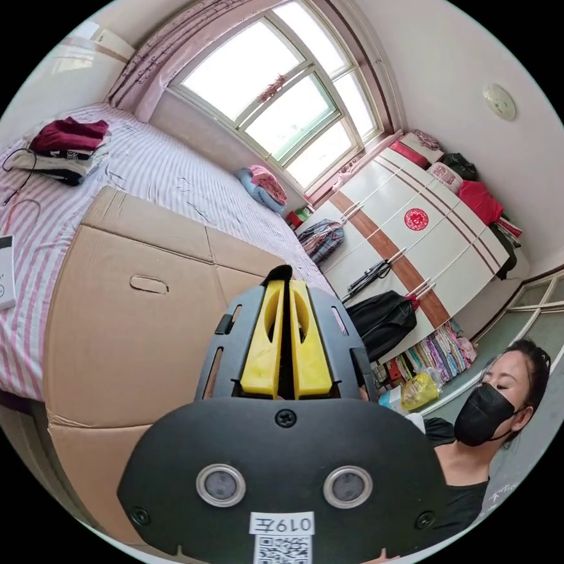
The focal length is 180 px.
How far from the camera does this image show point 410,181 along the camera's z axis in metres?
2.474

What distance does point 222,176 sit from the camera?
2.047 metres

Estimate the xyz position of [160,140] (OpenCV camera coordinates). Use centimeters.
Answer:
(-132.5, -154.8, 132.2)

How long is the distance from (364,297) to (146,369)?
298.4 centimetres

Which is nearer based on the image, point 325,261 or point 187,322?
point 187,322

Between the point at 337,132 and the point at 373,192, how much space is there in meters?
1.626

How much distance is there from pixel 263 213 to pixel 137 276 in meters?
1.998

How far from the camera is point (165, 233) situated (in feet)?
2.254

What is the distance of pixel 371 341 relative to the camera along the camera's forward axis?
7.779 feet

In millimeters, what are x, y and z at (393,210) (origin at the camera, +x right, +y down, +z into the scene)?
(1968, -1258, 2674)

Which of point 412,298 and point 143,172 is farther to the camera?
point 412,298

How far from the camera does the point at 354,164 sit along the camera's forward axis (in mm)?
3463

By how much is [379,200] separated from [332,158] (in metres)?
1.674

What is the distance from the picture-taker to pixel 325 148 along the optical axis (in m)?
3.265

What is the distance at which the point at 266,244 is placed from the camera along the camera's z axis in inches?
62.95

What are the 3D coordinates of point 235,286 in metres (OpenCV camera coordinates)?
(-0.222, 0.023, 0.835)

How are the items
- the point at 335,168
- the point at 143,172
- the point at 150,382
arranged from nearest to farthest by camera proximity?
the point at 150,382, the point at 143,172, the point at 335,168

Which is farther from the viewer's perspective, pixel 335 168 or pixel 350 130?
pixel 335 168

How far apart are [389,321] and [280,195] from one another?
255.8 cm

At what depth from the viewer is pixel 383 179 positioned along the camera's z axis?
9.300 ft

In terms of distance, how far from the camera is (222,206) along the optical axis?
1.433 meters

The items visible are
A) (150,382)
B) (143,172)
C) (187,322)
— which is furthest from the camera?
(143,172)

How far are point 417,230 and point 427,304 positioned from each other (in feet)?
3.887
